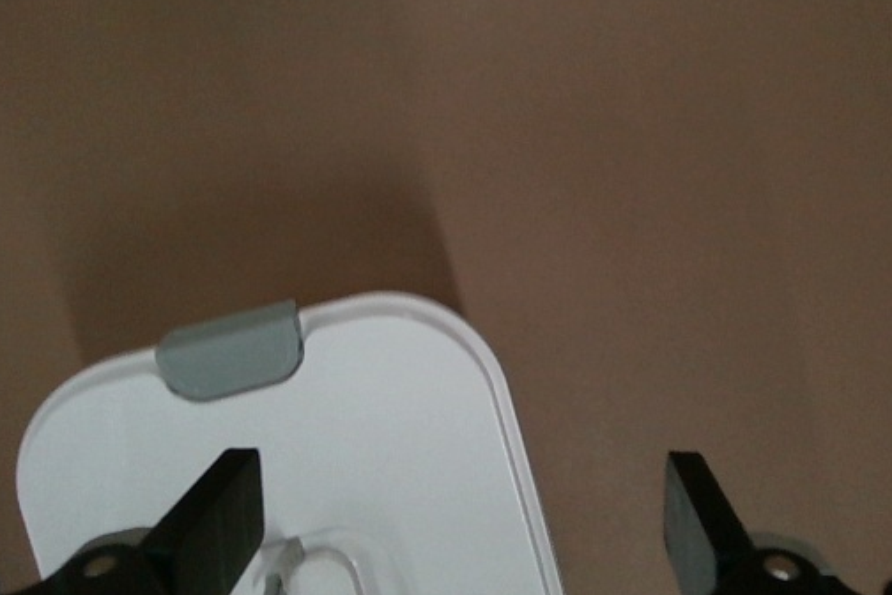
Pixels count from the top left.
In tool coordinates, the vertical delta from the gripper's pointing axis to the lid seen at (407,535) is 10.0 centimetres down.
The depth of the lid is 32.9 centimetres.
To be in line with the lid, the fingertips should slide 3.7 centimetres to the left.
